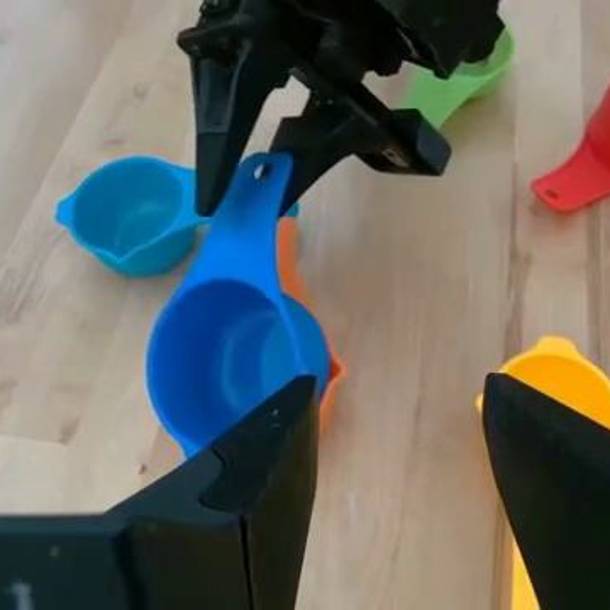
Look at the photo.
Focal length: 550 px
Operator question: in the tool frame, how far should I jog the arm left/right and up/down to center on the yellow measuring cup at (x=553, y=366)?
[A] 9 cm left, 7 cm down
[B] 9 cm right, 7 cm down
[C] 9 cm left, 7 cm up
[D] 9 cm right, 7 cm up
[B]
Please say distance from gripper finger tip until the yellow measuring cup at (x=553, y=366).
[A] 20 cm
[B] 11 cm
[A]
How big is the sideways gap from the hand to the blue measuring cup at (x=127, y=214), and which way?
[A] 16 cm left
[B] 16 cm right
[A]
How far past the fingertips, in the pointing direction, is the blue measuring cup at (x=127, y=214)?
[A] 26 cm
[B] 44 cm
[A]
